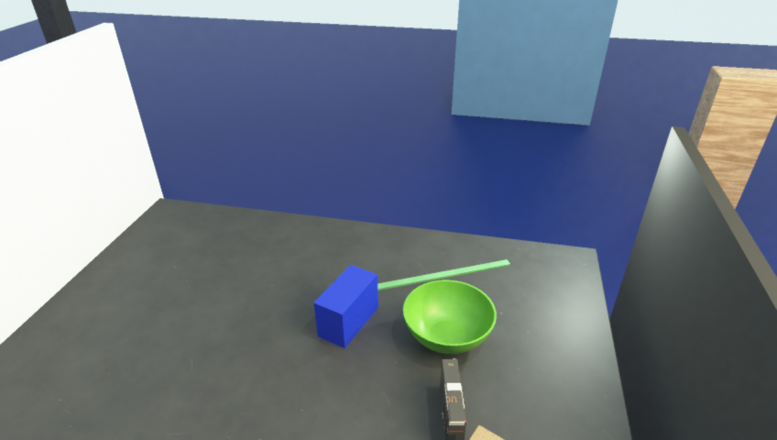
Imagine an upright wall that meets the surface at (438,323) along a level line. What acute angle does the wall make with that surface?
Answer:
86°
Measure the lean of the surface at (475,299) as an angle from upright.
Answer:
22°
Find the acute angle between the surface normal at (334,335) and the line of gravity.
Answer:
90°
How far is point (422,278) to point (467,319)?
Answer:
13.4 cm
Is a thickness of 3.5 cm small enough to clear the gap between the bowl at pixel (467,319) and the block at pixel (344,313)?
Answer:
yep
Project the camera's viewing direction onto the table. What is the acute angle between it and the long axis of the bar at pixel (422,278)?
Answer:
75°
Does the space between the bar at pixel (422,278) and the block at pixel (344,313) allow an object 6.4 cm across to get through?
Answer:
nope
